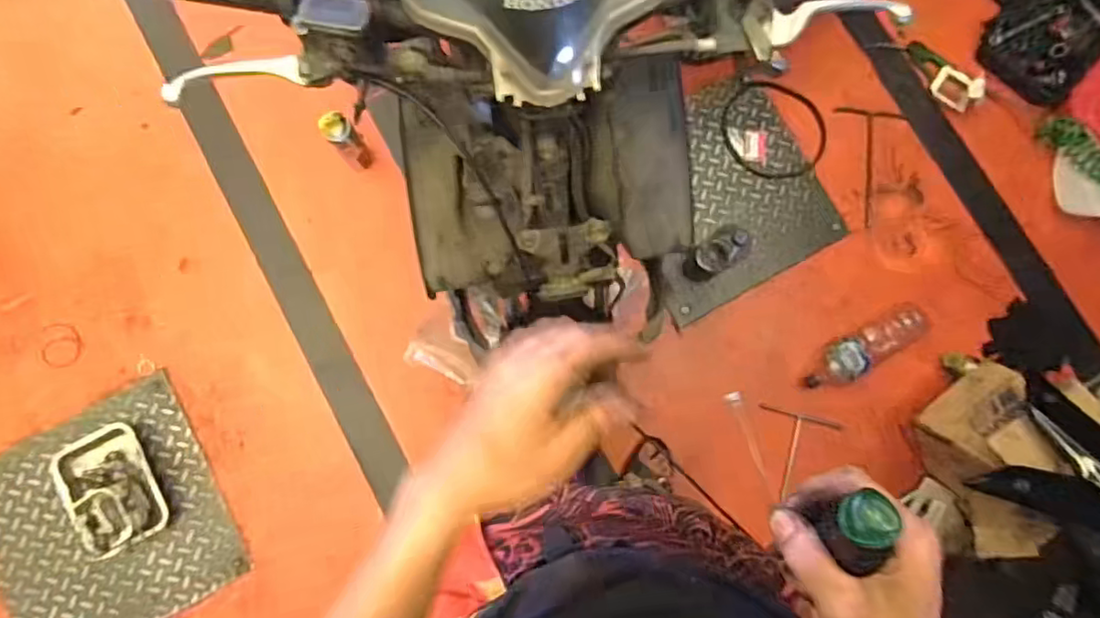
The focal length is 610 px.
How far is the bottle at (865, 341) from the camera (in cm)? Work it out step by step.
Endpoints: (800, 383), (927, 318)
Real size ~ 33.6 cm
Apparent size = sqrt((927 - 800)**2 + (383 - 318)**2) = 143 px
Depth = focal length * real size / apparent size = 610 * 33.6 / 143 = 143.3 cm
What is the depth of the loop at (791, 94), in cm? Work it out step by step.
Endpoints: (719, 128), (827, 128)
Real size ~ 27.3 cm
Apparent size = 827 - 719 = 108 px
Depth = focal length * real size / apparent size = 610 * 27.3 / 108 = 154.2 cm
